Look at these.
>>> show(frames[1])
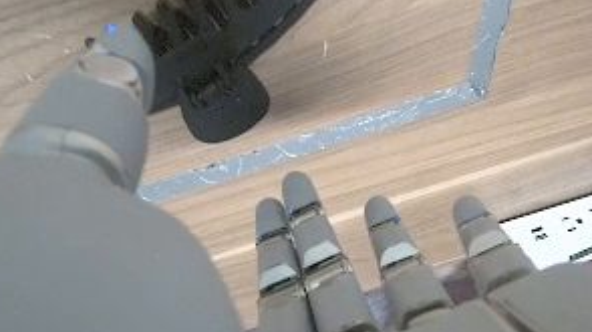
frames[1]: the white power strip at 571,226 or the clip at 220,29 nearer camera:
The clip
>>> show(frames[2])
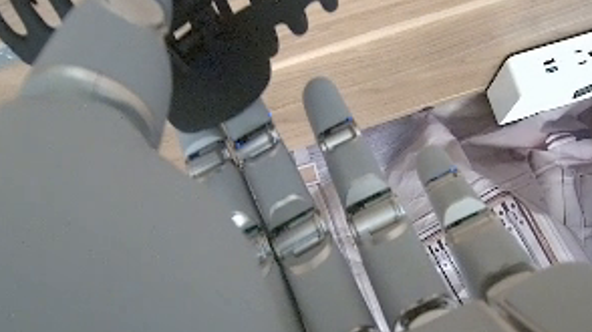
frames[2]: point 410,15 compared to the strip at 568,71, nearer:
Point 410,15
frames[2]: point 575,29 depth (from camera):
46.8 centimetres
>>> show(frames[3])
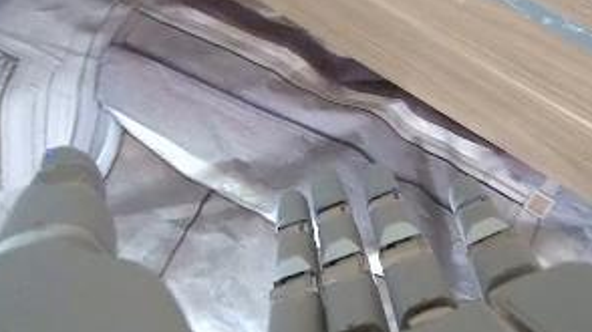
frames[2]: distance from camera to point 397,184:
54.0 centimetres
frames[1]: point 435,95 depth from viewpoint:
29.4 centimetres
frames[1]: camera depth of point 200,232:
34.3 centimetres
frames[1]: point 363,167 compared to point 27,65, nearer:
Point 27,65
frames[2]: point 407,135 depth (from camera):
55.6 centimetres
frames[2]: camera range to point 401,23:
38.7 centimetres
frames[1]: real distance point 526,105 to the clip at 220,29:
24.0 centimetres
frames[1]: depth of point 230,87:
18.8 centimetres
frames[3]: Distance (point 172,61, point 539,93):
42.1 centimetres
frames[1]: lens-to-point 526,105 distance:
32.5 centimetres
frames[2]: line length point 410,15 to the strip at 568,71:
21.5 centimetres
